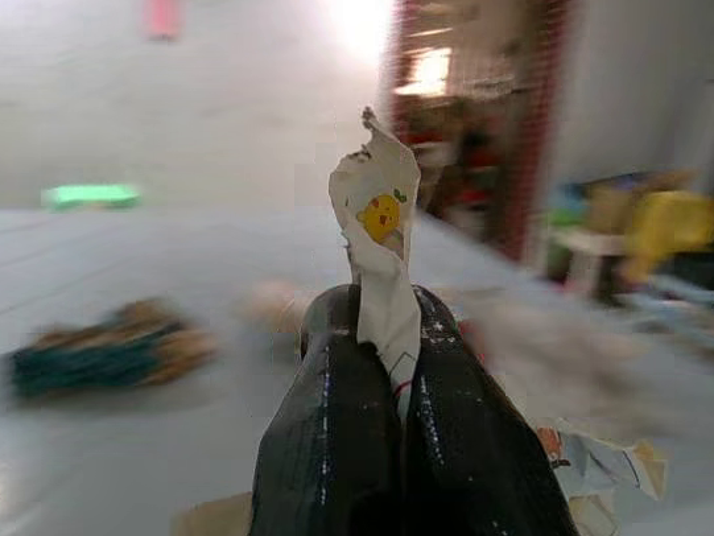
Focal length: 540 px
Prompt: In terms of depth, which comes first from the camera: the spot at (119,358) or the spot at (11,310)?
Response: the spot at (119,358)

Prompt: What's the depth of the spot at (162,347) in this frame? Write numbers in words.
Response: thirty-five centimetres

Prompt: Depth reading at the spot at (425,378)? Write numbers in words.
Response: six centimetres

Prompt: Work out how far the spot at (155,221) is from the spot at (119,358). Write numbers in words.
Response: fifty-nine centimetres

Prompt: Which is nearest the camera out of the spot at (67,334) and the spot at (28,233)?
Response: the spot at (67,334)

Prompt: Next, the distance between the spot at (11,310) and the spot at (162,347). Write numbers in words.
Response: twenty-one centimetres

